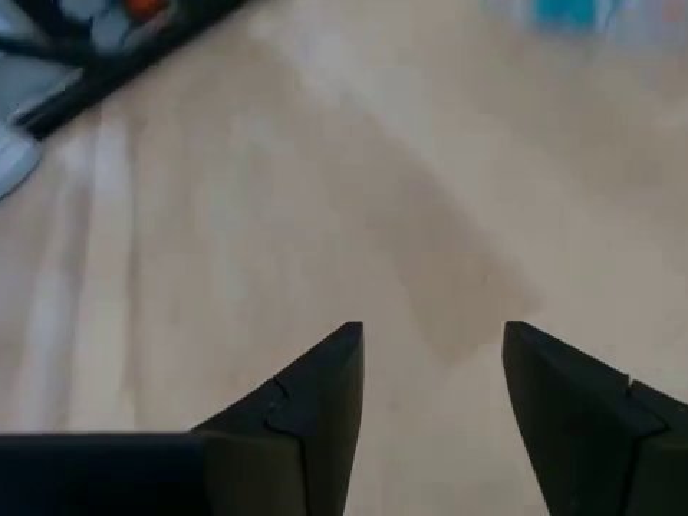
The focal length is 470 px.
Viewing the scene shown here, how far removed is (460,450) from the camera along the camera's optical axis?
0.517 ft

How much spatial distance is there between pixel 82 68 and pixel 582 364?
660 mm

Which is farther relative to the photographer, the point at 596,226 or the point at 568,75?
the point at 568,75

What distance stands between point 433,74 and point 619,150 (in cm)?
14.5

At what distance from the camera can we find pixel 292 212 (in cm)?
28.6

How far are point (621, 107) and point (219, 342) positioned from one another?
23.3 cm

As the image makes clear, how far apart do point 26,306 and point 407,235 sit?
301 mm

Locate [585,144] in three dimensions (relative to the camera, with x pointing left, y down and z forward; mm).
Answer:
(-115, -54, 212)

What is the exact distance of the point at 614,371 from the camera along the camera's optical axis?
0.075m

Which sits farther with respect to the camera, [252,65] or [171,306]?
[252,65]

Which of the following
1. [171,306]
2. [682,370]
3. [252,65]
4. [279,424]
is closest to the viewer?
[279,424]

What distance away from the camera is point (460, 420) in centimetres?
16.4

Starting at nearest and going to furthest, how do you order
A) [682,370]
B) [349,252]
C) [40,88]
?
[682,370] → [349,252] → [40,88]

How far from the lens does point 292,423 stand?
62mm

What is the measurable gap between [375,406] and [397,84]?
22.5cm

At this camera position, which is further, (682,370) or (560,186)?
(560,186)

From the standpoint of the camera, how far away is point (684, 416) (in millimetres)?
59

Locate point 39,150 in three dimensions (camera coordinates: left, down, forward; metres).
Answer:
(0.346, -0.123, 0.565)

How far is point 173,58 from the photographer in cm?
58.9

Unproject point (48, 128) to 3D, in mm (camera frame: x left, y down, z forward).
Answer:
(361, -159, 606)

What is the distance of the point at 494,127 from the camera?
248mm

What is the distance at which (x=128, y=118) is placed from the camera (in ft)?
1.712

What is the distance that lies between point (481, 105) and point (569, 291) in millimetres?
137
